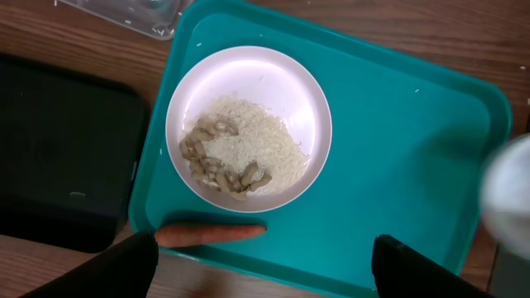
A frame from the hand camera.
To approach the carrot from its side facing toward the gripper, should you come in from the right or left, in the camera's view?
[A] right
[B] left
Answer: A
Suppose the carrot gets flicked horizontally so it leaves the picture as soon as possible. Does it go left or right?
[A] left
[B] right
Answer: A
